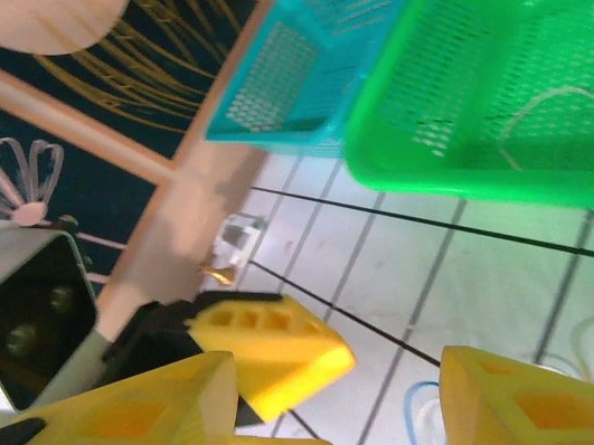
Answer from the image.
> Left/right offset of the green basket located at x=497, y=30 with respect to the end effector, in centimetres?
right: 14.6
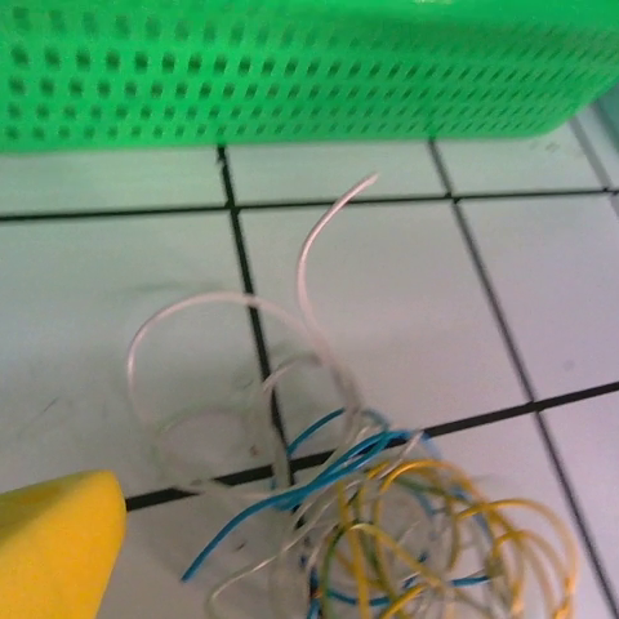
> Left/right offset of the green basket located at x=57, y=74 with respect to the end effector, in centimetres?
left: 8.7
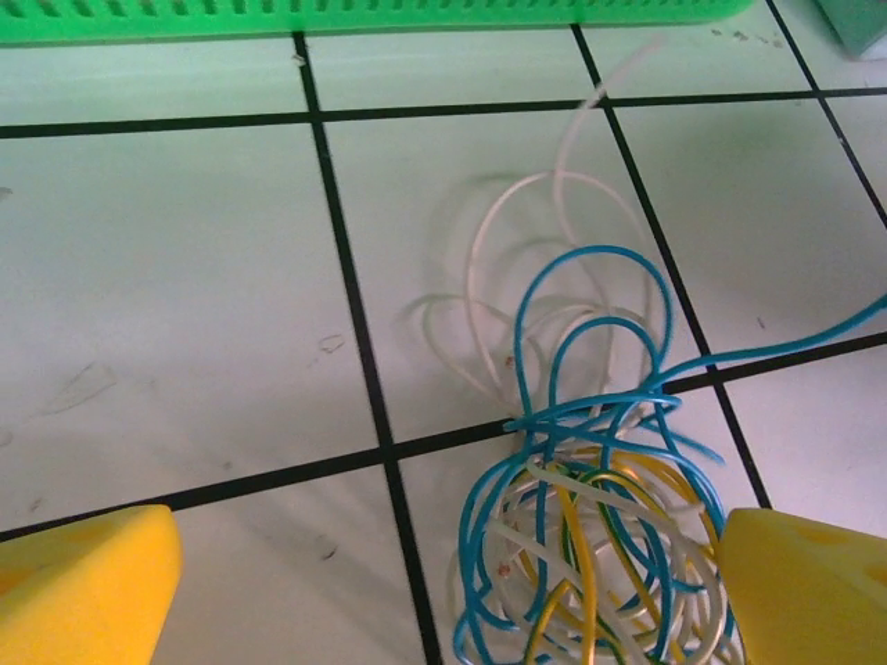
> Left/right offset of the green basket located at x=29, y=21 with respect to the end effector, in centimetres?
left: 10.3
